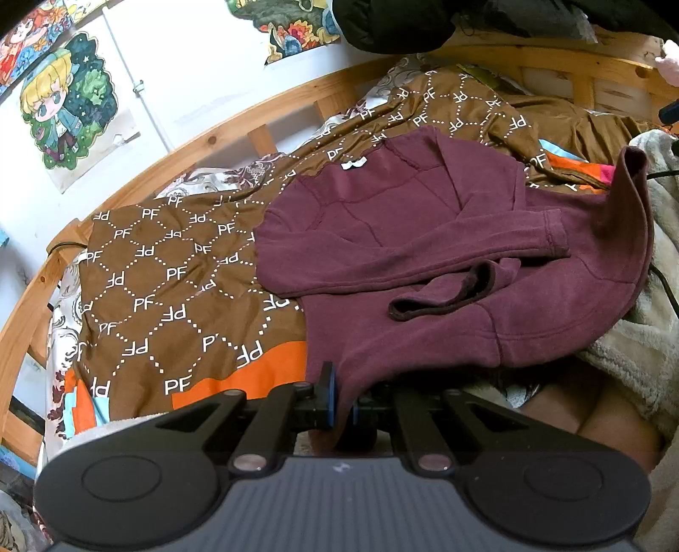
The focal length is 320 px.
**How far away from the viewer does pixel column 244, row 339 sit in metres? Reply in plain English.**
0.346 meters or so.

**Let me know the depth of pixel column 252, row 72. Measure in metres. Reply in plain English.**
That's 0.631 meters.

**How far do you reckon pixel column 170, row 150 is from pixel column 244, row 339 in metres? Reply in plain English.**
It's about 0.589 meters.

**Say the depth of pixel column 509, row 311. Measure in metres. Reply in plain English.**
That's 0.150 meters.

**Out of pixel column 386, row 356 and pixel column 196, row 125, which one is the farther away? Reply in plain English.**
Pixel column 196, row 125.

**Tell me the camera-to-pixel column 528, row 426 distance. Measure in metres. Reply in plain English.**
Somewhere near 0.067 meters.

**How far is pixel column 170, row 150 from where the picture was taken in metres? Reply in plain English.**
It's about 0.634 meters away.

